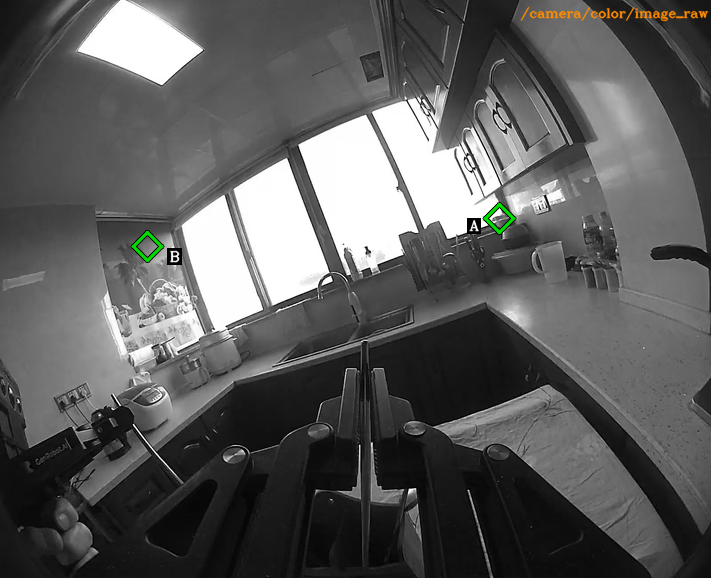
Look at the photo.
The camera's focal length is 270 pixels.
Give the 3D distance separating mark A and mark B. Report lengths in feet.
Straight line: 8.9ft.
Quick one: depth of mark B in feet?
It's about 5.7ft away.
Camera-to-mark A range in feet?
About 5.2ft from the camera.
